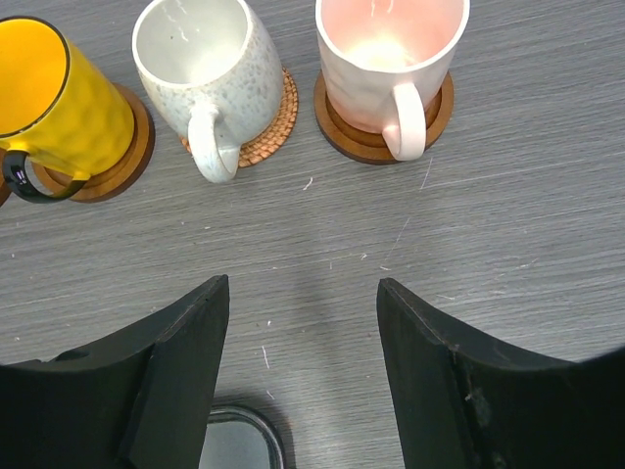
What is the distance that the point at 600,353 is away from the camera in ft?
0.86

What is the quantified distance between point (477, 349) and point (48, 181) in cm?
35.9

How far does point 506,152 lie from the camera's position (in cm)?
29.6

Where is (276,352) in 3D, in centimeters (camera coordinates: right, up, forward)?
(-2.6, -8.7, 28.2)

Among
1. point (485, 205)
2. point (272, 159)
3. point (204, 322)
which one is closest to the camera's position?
point (204, 322)

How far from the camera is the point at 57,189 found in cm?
31.7

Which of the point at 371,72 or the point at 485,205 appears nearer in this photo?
the point at 371,72

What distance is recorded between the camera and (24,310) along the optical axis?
0.31 metres

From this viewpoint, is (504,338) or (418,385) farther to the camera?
(504,338)

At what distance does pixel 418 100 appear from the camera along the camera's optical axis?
0.718ft

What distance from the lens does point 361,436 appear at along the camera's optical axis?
264mm

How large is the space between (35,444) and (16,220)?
0.36 m

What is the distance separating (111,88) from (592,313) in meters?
0.38

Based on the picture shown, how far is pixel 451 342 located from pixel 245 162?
256 mm

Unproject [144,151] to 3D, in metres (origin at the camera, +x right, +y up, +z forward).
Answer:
(-0.139, 0.069, 0.316)

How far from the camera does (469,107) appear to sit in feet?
1.00

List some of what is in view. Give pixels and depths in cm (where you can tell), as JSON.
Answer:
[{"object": "mid-brown round coaster", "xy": [127, 158], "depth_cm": 31.6}, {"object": "dark brown round coaster", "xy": [342, 142], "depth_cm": 29.9}, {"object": "lighter orange-brown ringed coaster", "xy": [274, 121]}]

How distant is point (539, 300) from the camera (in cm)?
27.1
